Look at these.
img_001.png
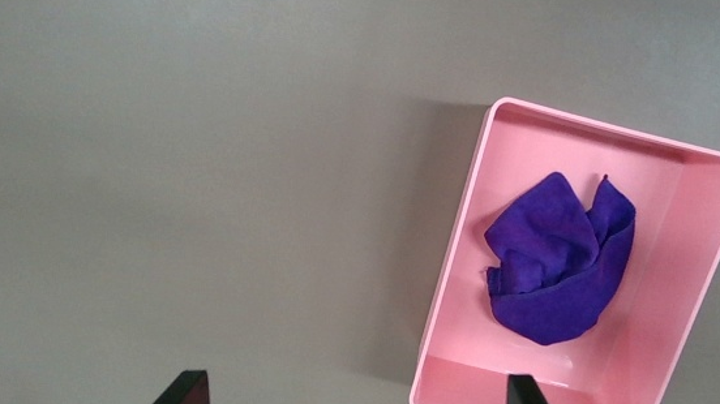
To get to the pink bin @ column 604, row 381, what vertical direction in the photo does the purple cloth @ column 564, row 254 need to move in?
down
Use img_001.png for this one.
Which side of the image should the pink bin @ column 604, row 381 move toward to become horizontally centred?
left
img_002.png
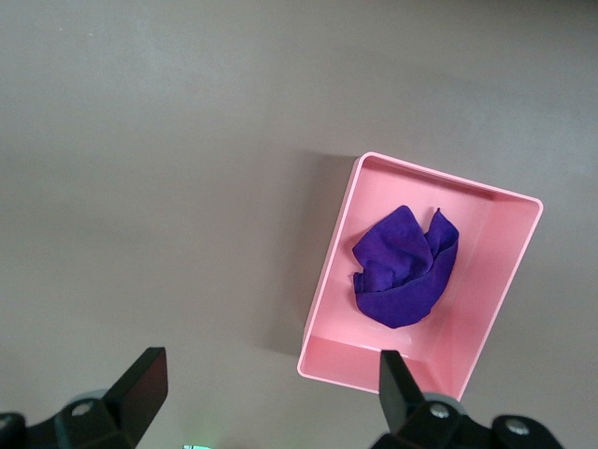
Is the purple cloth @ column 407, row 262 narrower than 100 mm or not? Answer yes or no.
no
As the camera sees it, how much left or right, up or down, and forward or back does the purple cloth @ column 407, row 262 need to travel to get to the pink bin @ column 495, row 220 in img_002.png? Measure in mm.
right: 130, up: 64 and back: 9
